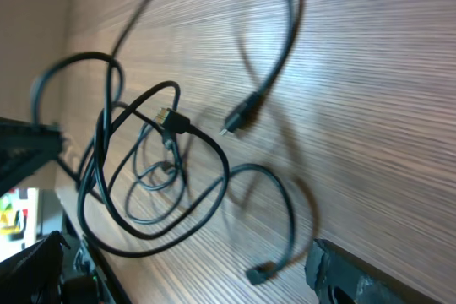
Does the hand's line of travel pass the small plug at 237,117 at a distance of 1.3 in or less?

nope

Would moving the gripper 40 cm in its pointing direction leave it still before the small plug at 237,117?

nope

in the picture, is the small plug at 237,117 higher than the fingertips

yep

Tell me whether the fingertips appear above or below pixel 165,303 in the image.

above

